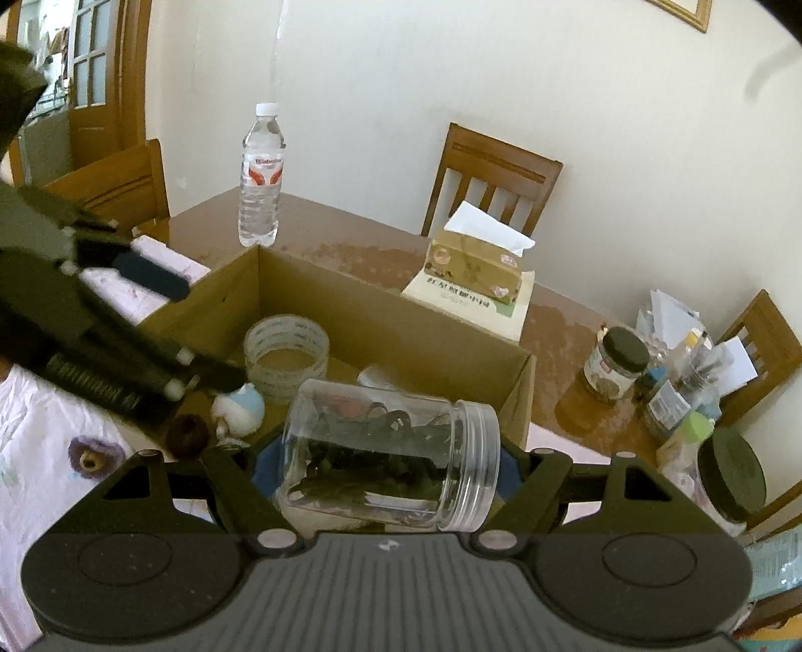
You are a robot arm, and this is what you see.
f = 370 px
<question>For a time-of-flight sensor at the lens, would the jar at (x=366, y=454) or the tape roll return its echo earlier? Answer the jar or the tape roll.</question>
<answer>the jar</answer>
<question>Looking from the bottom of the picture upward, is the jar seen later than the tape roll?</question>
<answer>no</answer>
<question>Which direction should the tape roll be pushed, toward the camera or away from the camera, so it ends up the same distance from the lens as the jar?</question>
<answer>toward the camera</answer>
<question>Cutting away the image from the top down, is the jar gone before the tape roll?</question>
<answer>no</answer>
